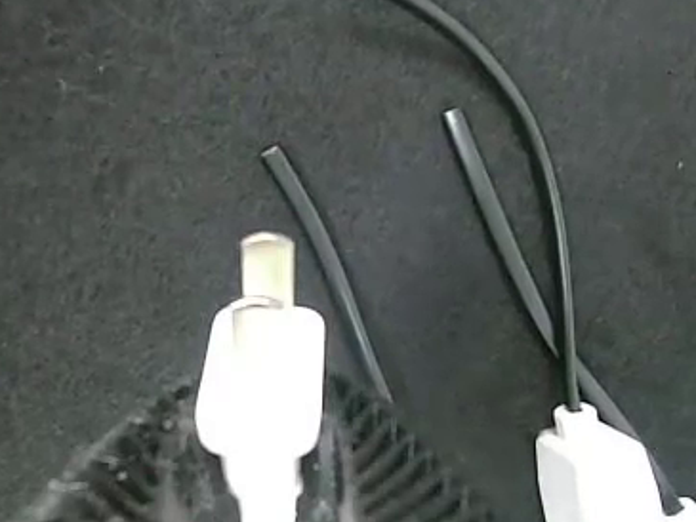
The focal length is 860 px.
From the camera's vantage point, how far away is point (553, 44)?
0.692 feet

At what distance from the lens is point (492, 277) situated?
218 mm

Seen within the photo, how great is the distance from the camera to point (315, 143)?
199mm

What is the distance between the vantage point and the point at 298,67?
0.639 feet

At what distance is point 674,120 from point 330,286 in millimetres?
98

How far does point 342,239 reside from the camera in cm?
20.5

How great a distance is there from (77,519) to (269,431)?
29mm

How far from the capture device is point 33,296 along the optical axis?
0.617ft

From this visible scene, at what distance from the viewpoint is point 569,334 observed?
0.724 ft

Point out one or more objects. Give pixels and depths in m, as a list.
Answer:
- plug (262, 366): 0.119 m

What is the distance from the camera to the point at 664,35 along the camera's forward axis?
0.718 ft

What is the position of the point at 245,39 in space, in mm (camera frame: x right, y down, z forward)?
(-23, -49, 191)

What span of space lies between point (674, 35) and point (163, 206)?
13.3cm

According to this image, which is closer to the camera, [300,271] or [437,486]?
[437,486]

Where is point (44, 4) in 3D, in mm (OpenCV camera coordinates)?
(-62, -53, 178)

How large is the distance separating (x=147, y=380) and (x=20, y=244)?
4.2 centimetres

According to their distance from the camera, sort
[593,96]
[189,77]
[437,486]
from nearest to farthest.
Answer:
[437,486] < [189,77] < [593,96]

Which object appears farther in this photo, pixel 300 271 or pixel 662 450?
pixel 662 450
